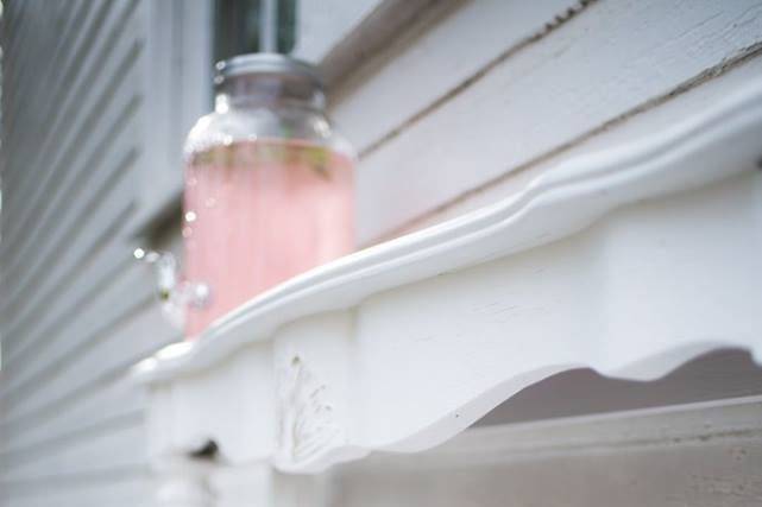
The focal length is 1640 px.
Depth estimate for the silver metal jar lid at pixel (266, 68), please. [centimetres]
Approx. 162 cm.

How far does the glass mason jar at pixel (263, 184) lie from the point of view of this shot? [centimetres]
Approx. 156 cm.

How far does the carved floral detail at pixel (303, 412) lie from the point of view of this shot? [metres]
Approx. 1.12 m.

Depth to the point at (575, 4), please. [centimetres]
Approx. 134 cm.

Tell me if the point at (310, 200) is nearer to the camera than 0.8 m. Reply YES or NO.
NO.

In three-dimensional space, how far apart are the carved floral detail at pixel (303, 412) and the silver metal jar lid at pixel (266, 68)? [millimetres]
Approx. 581 mm.

